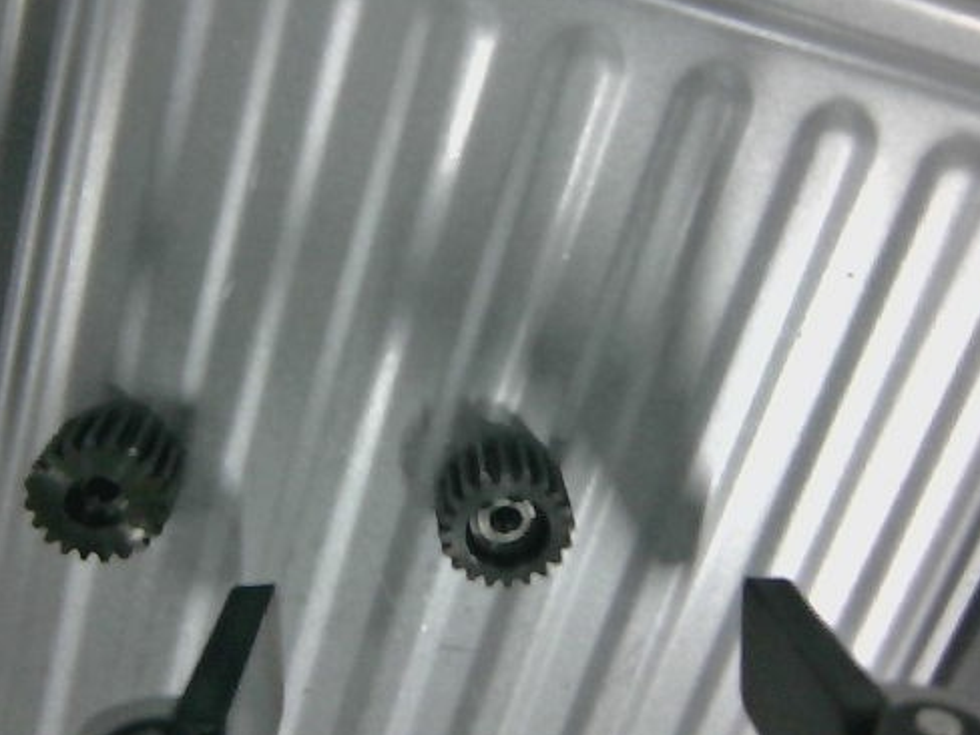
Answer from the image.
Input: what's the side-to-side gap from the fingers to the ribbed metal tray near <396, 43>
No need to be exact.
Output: 2 cm left
